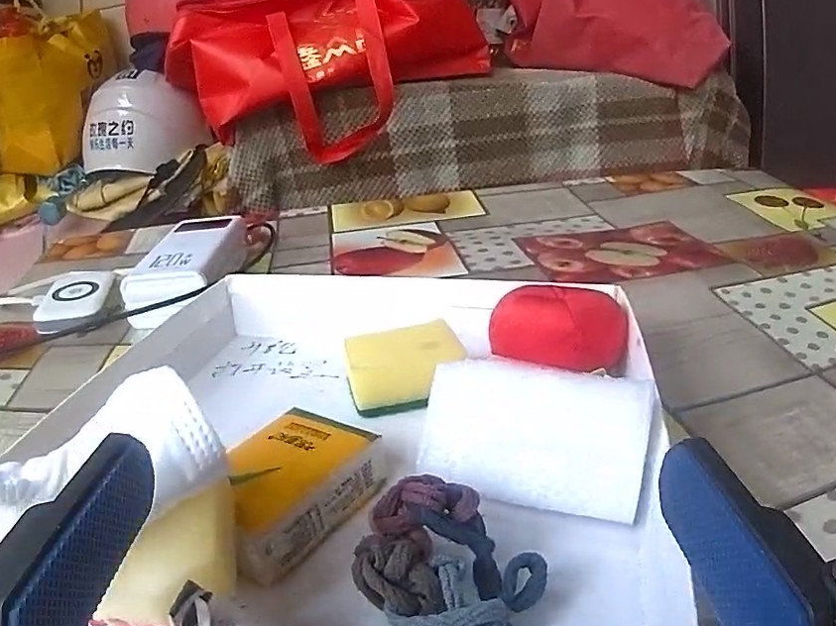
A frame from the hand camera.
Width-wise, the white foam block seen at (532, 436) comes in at five centimetres.
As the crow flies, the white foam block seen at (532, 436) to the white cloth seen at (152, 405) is thirteen centimetres.
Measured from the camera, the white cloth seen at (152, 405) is sixteen centimetres away.
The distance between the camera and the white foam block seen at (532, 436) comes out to twenty-two centimetres.
